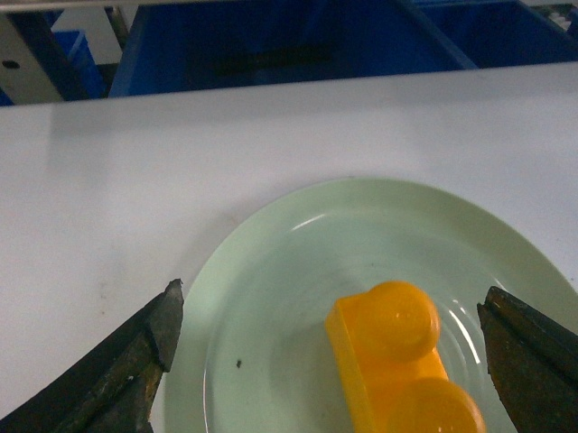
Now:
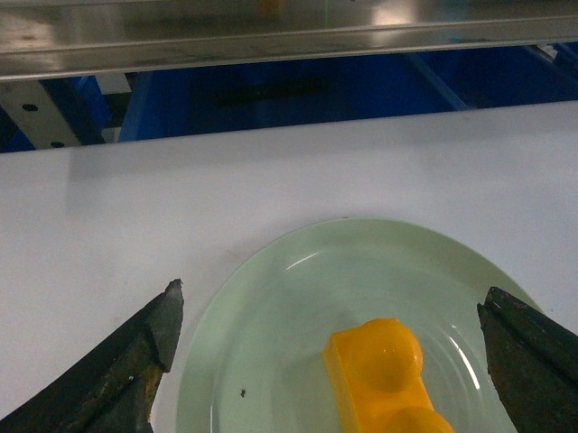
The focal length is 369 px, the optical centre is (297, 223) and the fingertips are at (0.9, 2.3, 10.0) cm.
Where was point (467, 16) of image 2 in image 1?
out of view
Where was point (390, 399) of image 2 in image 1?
[401, 369]
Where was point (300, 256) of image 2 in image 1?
[301, 219]
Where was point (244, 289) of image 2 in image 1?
[240, 253]
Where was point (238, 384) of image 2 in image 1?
[234, 354]
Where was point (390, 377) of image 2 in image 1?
[402, 346]
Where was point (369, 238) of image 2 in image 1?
[376, 201]
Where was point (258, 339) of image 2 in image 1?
[256, 307]
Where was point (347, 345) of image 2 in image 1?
[353, 311]
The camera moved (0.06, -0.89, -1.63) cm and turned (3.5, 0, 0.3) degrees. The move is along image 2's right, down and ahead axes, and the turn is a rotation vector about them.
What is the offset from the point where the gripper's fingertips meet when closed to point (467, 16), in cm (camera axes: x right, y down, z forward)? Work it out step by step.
Match in image 1: out of view, so can't triangulate
Estimated depth ≈ 21.4 cm
Right of the camera = (x − centre x) × depth / focal length = (467 − 297) × 21.4 / 369 = 9.9 cm
Down from the camera = (y − centre y) × depth / focal length = (16 − 223) × 21.4 / 369 = -12.0 cm
Offset = (right, down, depth) − fingertips = (9.9, -12.0, 21.4) − (0.9, 2.3, 10.0) = (9.0, -14.3, 11.4) cm
Is that point where the fingertips would close? no
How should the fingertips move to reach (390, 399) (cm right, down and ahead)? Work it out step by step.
Match in image 1: (401, 369)
Lens distortion: small
Without the rotation = (401, 369) rotated by (-3.5, 0, -0.3) degrees = (405, 395)
Parallax in x = 405 − 390 = 15 px
Pixels from centre = 405 − 297 = 108 px
Depth = (focal length × move right − pixels from centre × move ahead) / parallax = (369 × 0.06 − 108 × (-1.63)) / 15 = (22.14 − (-176.04)) / 15 = 198.18 / 15 = 13.2 cm
Right of the camera = (x − centre x) × depth / focal length = (390 − 297) × 13.2 / 369 = 3.3 cm
Down from the camera = (y − centre y) × depth / focal length = (399 − 223) × 13.2 / 369 = 6.3 cm
Offset = (right, down, depth) − fingertips = (3.3, 6.3, 13.2) − (0.9, 2.3, 10.0) = (2.4, 4.0, 3.2) cm
Is that point where the fingertips would close? no
